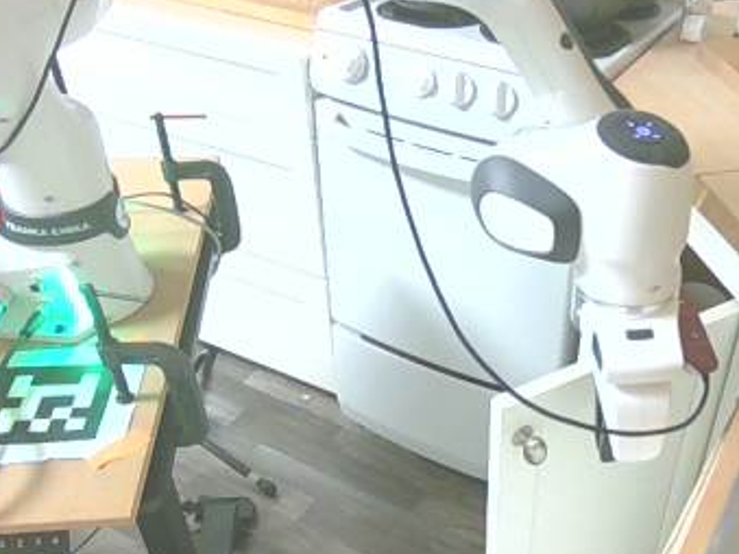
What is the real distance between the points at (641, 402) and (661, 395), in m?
0.016
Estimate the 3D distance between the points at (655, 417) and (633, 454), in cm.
4.0
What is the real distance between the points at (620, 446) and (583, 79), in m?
0.307
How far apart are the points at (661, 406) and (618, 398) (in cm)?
3.5
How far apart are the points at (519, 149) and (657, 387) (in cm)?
21.3
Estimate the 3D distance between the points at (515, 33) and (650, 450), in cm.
36.0
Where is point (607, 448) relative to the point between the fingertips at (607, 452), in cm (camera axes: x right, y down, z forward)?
-0.3, -0.7, -2.0
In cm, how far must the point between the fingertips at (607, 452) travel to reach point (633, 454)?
14.6
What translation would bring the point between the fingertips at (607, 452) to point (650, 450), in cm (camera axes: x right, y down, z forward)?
1.6, -2.4, -14.6
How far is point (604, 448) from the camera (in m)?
0.818
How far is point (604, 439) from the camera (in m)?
0.807
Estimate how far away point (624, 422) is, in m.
0.675
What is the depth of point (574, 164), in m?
0.633
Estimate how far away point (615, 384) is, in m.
0.670
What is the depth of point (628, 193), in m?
0.614
